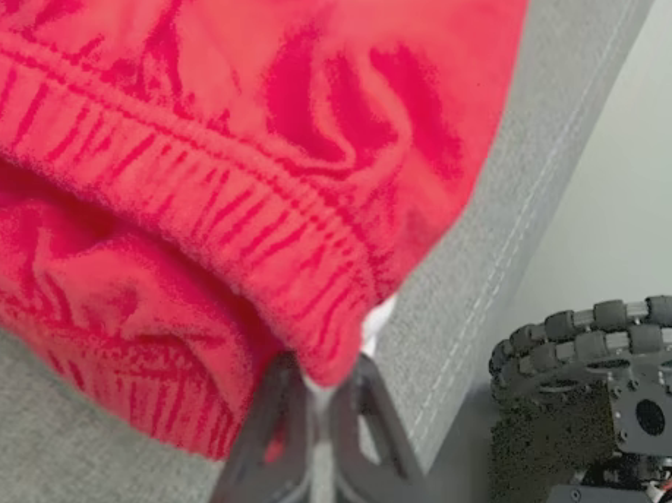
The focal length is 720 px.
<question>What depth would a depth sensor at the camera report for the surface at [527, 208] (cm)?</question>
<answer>23.2</answer>
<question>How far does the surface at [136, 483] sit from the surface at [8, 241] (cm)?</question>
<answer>5.9</answer>
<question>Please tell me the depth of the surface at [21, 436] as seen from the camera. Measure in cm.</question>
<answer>13.4</answer>
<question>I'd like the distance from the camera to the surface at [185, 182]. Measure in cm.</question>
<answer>10.7</answer>
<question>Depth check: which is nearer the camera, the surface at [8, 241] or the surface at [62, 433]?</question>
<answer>surface at [8, 241]</answer>
